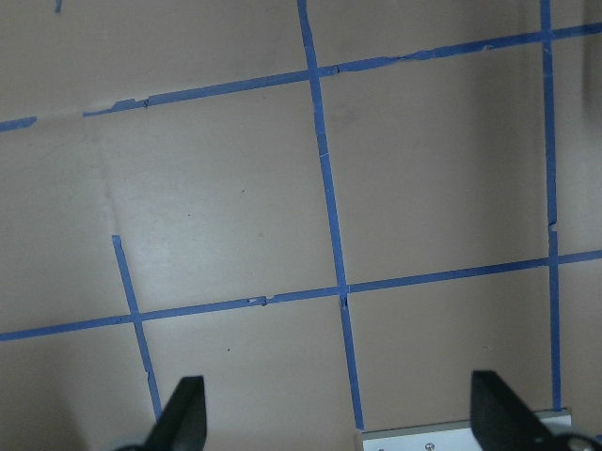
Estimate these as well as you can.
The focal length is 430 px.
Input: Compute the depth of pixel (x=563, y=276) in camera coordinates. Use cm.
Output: About 49.3cm
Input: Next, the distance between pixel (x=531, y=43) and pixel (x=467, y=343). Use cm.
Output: About 33.5cm
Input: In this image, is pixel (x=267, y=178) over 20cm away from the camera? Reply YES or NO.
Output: YES
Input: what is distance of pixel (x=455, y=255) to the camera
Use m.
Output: About 0.490m
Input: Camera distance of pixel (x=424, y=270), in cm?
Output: About 49.4cm
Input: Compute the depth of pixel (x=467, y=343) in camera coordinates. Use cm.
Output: About 51.3cm
